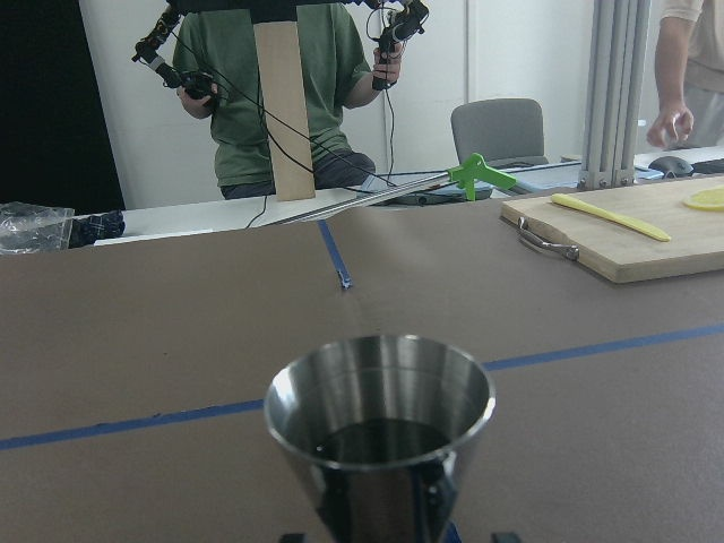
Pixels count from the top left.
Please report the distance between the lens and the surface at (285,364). 351 mm
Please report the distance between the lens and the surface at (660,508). 217 mm
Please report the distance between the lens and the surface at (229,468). 261 mm
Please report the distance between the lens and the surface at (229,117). 1530 mm
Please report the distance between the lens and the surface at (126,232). 1095 mm
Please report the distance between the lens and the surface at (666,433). 259 mm
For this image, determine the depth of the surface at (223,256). 580 mm
